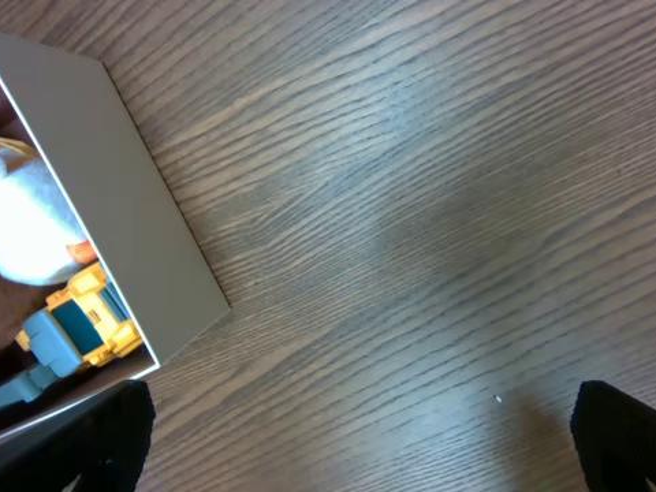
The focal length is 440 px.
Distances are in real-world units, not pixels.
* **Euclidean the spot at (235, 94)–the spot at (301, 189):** 75 millimeters
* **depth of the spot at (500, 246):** 275 millimeters
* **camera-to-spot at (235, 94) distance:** 293 millimeters
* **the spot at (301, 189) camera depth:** 296 millimeters
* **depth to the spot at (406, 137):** 275 millimeters
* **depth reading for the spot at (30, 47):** 253 millimeters
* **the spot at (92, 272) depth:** 266 millimeters
